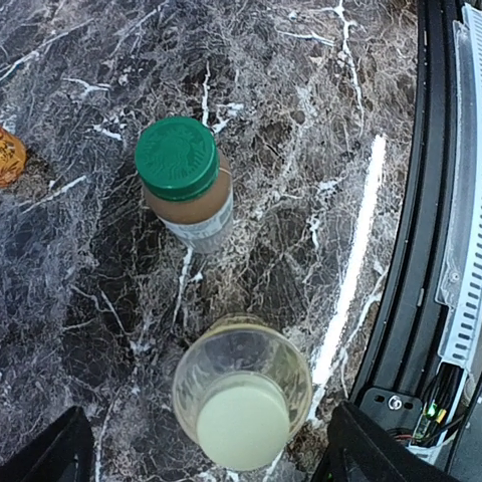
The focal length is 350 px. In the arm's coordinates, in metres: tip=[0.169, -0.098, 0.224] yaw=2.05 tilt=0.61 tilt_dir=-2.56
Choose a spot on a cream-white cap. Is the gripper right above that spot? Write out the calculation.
Cream-white cap: pixel (242, 427)
Where the gripper would land: (212, 422)
Offset right in the image ≈ 0.009 m
Offset up in the image ≈ -0.001 m
Image right, in the arm's axes = (cos(yaw), sin(yaw)) = (cos(2.05), sin(2.05)) = (-0.461, 0.887)
Image up, in the arm's axes = (-sin(yaw), cos(yaw)) = (-0.887, -0.461)
Move = offset right · image right + offset up · image up = 0.009 · (-0.461, 0.887) + (-0.001) · (-0.887, -0.461) = (-0.003, 0.008) m
Target = tip + move = (0.169, -0.098) + (-0.003, 0.008) = (0.166, -0.090) m
Length of the move = √((-0.003)² + 0.008²) = 0.009 m
Lined up (within 0.02 m)? 0.009 < 0.02, so yes
